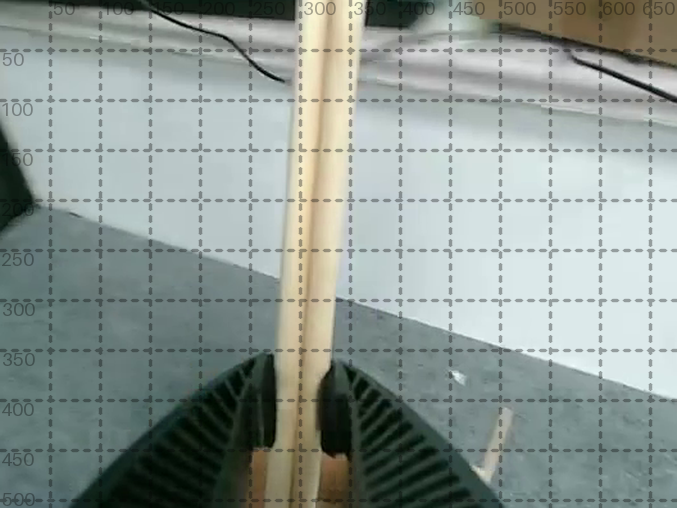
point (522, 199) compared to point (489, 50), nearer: point (489, 50)
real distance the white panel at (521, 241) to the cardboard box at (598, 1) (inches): 7.2
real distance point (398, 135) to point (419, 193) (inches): 2.0
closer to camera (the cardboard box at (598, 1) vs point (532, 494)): cardboard box at (598, 1)
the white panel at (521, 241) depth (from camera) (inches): 17.5
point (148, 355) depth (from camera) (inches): 21.0
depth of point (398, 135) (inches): 17.2
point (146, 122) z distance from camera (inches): 21.6
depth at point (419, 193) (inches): 18.1
